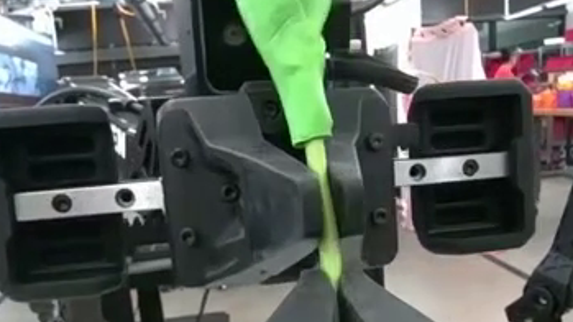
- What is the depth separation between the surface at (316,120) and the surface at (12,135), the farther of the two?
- 46 millimetres behind.
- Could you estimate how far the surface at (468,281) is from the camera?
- The surface at (468,281) sits about 3711 millimetres away.
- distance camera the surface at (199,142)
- The surface at (199,142) sits about 160 millimetres away.
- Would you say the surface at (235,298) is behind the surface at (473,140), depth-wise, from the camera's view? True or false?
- true
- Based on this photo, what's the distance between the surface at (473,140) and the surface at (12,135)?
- Straight line: 154 millimetres.
